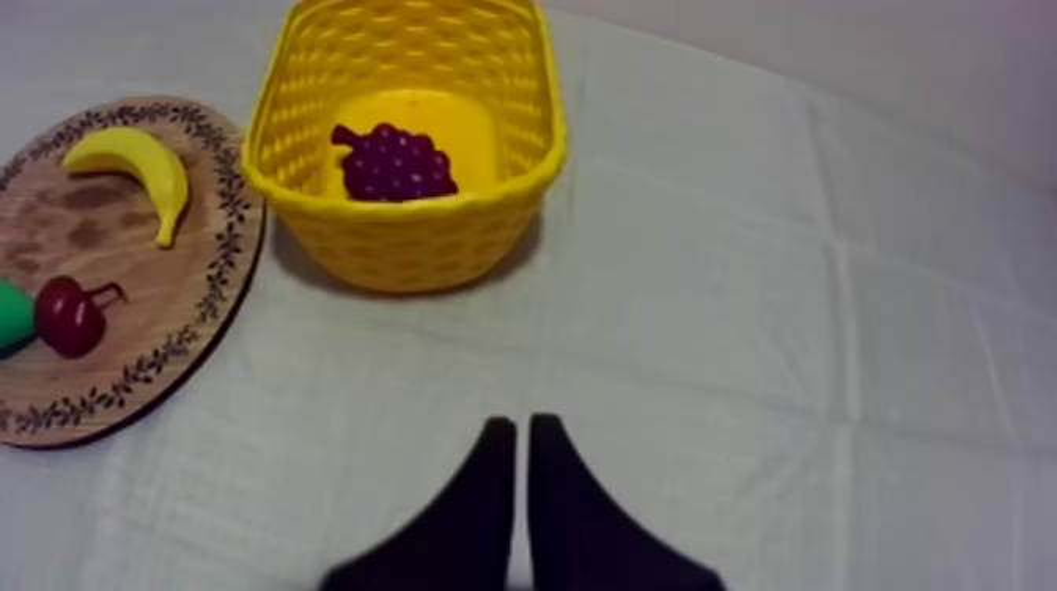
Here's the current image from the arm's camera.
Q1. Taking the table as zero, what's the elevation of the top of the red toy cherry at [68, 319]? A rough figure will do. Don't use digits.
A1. forty-four millimetres

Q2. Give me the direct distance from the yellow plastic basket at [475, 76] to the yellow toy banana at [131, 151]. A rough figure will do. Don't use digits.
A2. two hundred seventy-four millimetres

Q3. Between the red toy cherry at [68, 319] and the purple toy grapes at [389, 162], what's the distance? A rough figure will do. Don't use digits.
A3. two hundred thirty-nine millimetres

